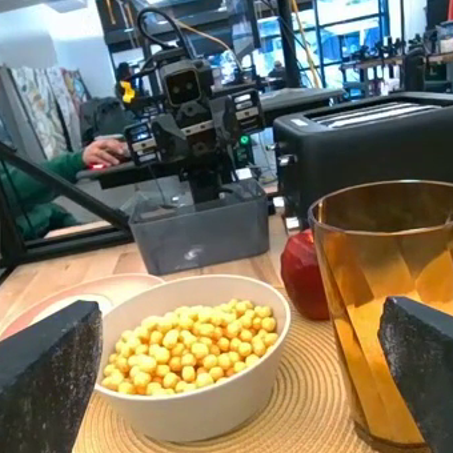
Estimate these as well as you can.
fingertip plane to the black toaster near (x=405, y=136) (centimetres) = 39
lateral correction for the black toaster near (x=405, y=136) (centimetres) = right: 21
